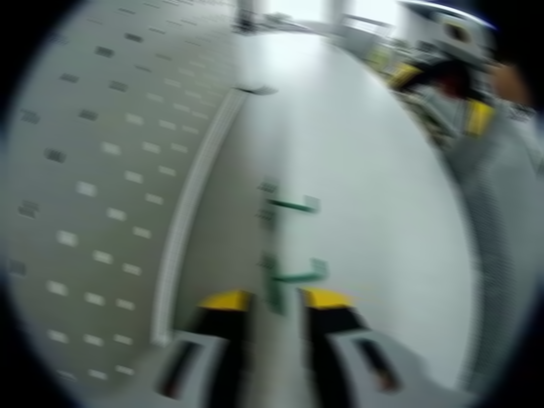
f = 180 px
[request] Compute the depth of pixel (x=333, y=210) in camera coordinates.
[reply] roughly 15.7cm
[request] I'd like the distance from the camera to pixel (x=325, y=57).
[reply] roughly 44.3cm
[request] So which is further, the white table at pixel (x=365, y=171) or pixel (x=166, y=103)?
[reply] the white table at pixel (x=365, y=171)
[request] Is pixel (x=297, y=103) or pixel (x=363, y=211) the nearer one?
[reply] pixel (x=363, y=211)
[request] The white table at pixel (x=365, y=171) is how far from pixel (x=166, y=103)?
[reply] roughly 20.4cm
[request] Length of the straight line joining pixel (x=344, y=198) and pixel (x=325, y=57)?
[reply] roughly 59.6cm
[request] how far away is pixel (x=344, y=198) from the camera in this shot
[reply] roughly 16.3cm
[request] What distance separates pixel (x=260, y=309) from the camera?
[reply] roughly 11.8cm
